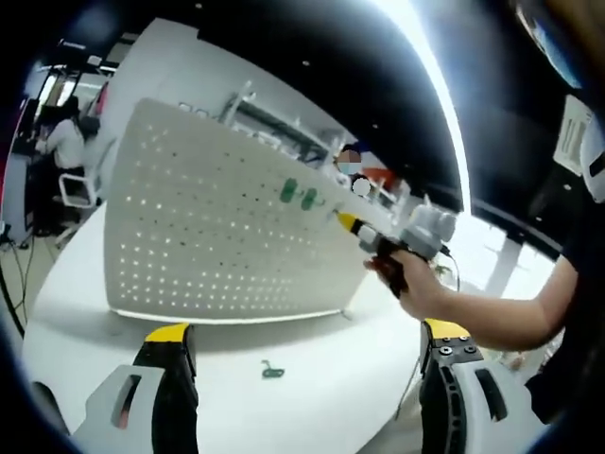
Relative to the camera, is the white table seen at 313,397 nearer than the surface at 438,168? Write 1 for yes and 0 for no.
1
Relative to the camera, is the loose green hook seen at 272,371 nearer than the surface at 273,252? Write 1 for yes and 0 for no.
1
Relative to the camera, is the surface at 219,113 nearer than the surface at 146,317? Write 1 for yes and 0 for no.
0
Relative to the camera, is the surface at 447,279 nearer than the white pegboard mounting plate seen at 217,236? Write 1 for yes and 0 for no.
0
